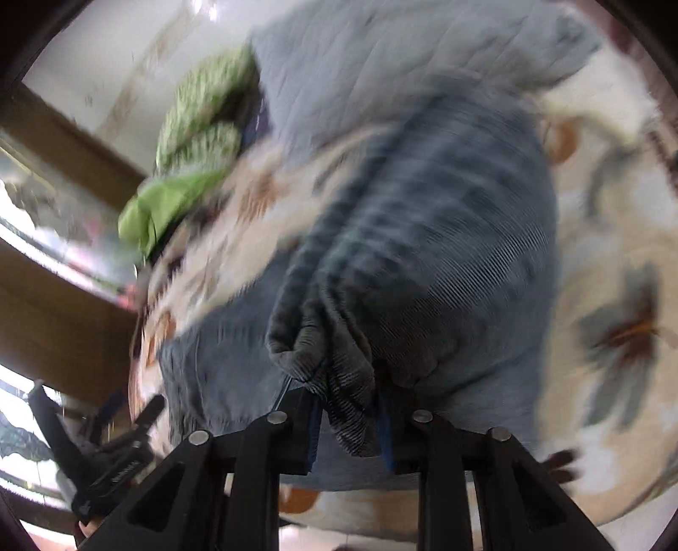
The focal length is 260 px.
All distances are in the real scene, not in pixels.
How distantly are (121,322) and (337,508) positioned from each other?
1.062 m

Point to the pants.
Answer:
(424, 233)

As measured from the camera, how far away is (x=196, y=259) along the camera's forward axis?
0.480 m

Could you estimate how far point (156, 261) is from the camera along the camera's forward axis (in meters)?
0.518

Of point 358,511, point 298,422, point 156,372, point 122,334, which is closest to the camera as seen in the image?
point 298,422

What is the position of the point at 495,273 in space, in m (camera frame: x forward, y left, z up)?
(0.133, -0.088, 0.015)

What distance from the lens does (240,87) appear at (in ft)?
1.442

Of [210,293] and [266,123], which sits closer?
[210,293]

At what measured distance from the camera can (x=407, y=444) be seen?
66 millimetres

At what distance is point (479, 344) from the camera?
14.5cm

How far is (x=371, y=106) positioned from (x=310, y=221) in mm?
211

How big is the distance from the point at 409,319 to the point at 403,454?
93mm

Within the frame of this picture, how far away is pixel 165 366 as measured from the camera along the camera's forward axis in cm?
30.5

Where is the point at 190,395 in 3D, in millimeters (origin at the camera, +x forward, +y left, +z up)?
(263, 188, -119)

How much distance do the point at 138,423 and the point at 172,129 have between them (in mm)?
625

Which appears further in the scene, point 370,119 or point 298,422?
point 370,119

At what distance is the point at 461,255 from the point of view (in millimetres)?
137

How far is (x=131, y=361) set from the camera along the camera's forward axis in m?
0.484
